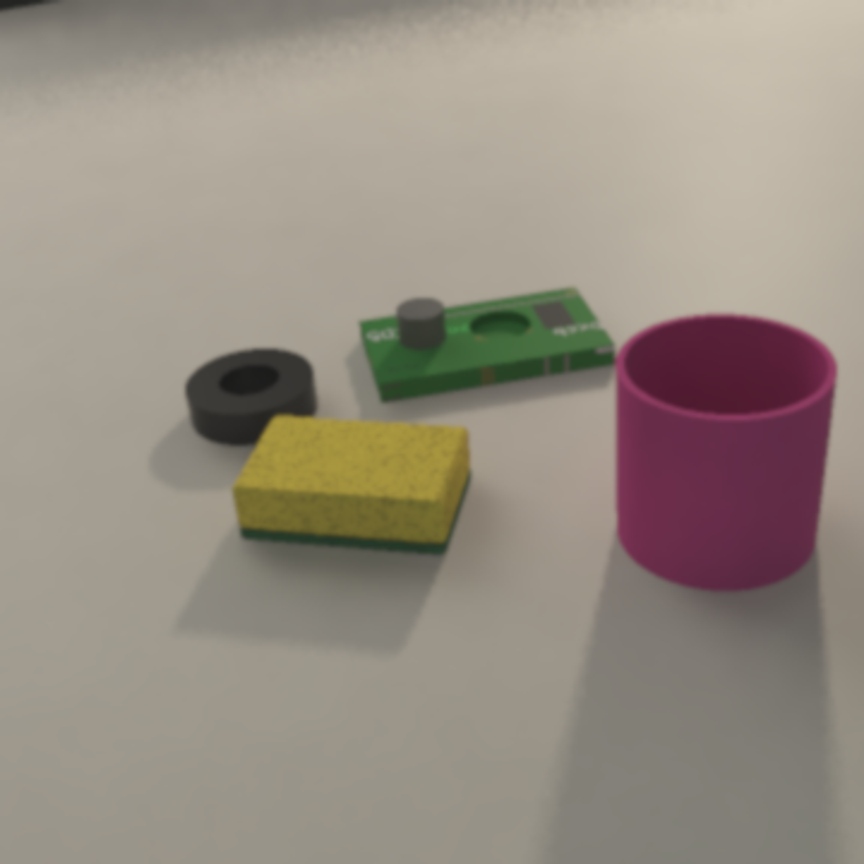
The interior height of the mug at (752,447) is 79 mm.
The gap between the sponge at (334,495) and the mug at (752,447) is 69 mm.
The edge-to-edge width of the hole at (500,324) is 34 mm.
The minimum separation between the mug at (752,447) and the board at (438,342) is 82 mm.
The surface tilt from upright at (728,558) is 1°.
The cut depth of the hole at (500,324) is 7 mm.
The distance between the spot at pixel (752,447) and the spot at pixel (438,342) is 239 mm.
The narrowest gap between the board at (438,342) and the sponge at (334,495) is 59 mm.
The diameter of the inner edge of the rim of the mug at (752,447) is 78 mm.
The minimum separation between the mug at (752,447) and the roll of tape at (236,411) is 172 mm.
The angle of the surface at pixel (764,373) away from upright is 0°.
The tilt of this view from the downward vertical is 57°.
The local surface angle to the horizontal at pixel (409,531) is 88°.
